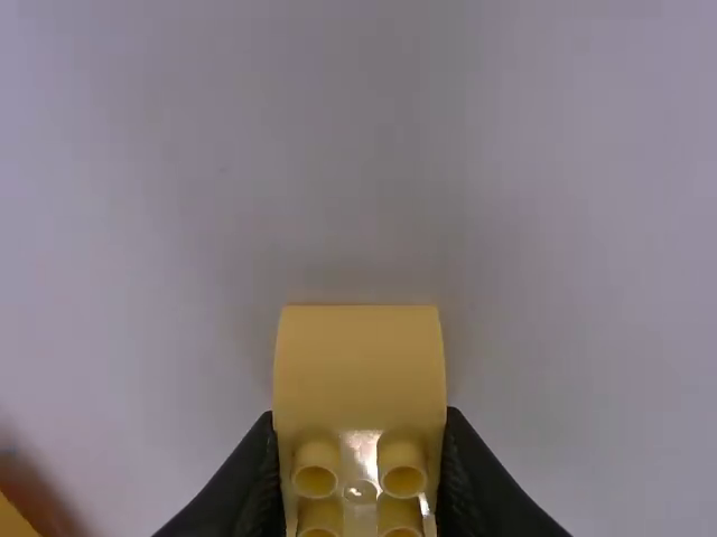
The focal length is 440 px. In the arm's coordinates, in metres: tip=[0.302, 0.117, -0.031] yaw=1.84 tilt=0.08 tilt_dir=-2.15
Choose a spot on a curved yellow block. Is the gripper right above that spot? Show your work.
Curved yellow block: at (359, 370)
Where the gripper would land: (363, 434)
Gap right in the image ≈ 0.000 m
Gap up in the image ≈ 0.021 m
Image right, in the arm's axes = (cos(yaw), sin(yaw)) = (cos(1.84), sin(1.84)) = (-0.266, 0.964)
Image up, in the arm's axes = (-sin(yaw), cos(yaw)) = (-0.964, -0.266)
Move = gap right · image right + gap up · image up = 0.000 · (-0.266, 0.964) + 0.021 · (-0.964, -0.266) = (-0.020, -0.006) m
Goal = tip + move = (0.302, 0.117) + (-0.020, -0.006) = (0.282, 0.111) m
Length of the move = √((-0.020)² + (-0.006)²) = 0.021 m
Lined up (within 0.02 m)? 0.021 ≥ 0.02, so no
